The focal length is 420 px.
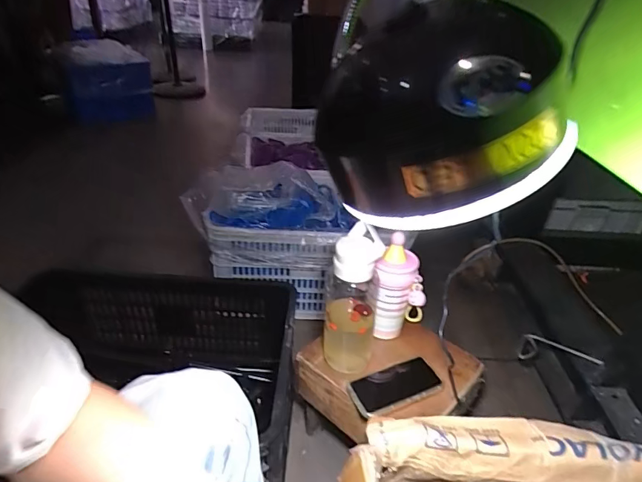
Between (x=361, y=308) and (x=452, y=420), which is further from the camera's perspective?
(x=361, y=308)

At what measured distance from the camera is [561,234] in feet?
4.12

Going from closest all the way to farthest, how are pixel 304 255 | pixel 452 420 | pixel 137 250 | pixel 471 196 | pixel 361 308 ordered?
pixel 471 196 < pixel 452 420 < pixel 361 308 < pixel 304 255 < pixel 137 250

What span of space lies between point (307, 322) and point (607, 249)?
3.186 ft

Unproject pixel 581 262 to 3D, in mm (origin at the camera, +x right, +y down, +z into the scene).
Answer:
(856, 71, 1367)

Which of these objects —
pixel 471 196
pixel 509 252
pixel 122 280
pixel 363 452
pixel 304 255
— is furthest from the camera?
pixel 509 252

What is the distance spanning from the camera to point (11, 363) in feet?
0.83

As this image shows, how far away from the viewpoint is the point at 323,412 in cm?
79.5

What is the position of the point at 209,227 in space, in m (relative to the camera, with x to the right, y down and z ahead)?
(-0.276, -0.034, 1.033)

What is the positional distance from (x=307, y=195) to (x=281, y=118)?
0.80 m

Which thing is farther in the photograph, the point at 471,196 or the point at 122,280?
the point at 122,280

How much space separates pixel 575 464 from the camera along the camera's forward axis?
0.51 m

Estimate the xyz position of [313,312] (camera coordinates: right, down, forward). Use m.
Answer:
(-0.022, 0.205, 1.198)

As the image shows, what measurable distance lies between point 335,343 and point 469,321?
740 mm

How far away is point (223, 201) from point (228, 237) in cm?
9.1

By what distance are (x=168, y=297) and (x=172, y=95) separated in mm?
1776

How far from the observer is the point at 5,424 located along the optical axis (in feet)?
0.86

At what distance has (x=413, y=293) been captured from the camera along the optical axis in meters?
0.77

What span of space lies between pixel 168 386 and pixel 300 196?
0.70 m

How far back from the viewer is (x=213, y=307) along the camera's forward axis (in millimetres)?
884

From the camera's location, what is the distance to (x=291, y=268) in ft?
3.58

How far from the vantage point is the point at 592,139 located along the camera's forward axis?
38.9 centimetres

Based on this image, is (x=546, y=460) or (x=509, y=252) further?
(x=509, y=252)
